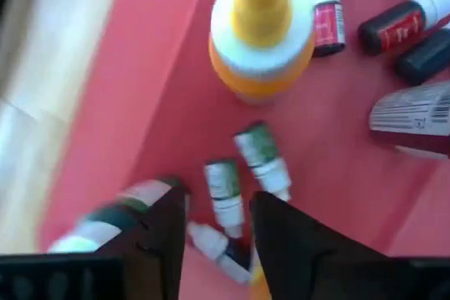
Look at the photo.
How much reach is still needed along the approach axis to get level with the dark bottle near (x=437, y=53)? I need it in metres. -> 0.045 m
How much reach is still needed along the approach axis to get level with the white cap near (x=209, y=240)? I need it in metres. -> 0.042 m
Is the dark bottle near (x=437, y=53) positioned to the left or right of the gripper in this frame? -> Right
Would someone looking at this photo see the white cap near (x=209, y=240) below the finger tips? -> Yes
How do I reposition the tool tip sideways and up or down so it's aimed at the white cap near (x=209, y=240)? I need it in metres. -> 0.002 m to the left; 0.053 m down
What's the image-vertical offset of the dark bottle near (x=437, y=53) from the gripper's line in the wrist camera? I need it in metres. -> 0.056 m up
